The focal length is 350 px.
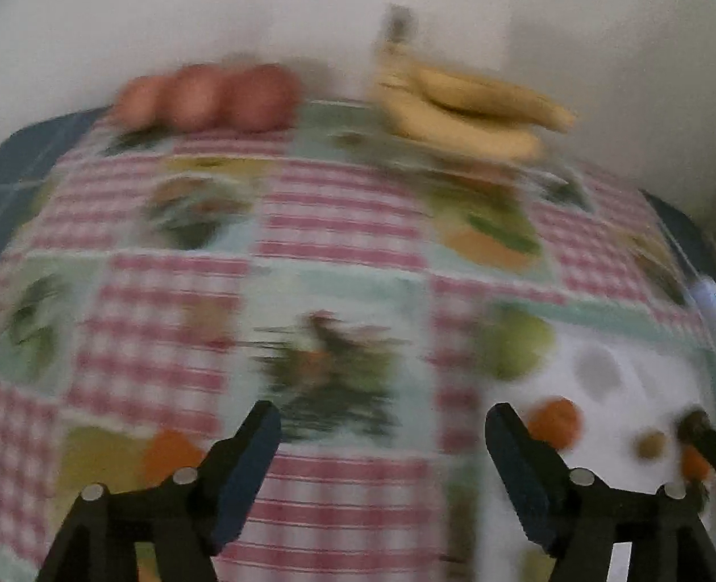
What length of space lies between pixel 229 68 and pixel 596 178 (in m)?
0.508

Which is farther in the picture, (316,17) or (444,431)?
(316,17)

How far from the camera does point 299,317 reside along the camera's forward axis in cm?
22.3

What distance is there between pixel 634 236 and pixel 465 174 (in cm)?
27.2

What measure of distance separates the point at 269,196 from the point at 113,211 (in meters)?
0.147

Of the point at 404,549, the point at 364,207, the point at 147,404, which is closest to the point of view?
the point at 404,549

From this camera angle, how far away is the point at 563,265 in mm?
274

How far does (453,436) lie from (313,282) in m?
0.135

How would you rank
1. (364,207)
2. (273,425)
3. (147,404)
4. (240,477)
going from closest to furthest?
(240,477) < (273,425) < (147,404) < (364,207)

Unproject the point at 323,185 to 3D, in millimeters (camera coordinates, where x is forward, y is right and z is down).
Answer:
(289, -30, -90)

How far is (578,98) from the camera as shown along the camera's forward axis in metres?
0.337

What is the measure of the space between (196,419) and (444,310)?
0.177m

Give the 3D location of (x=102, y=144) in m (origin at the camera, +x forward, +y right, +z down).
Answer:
(0.305, -0.306, -0.178)

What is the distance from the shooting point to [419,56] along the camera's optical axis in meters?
0.334

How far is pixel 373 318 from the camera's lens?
0.228 m

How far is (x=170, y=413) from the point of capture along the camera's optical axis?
0.586 feet

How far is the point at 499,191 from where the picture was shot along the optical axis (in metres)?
0.305

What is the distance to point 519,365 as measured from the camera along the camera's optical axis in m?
0.185

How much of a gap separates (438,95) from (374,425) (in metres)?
0.269

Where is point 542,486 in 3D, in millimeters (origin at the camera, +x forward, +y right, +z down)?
(64, 43, 45)

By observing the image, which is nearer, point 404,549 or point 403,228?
point 404,549

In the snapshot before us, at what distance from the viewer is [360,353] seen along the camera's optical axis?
21.5cm
